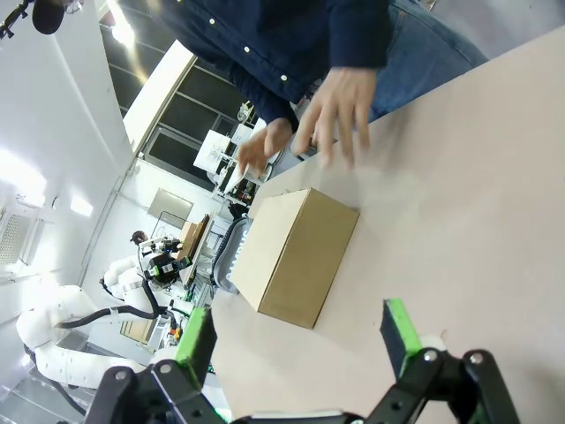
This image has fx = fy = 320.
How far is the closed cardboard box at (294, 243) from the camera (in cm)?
44.7
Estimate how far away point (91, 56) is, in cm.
241.0
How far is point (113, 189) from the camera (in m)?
5.333
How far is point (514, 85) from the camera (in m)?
0.250
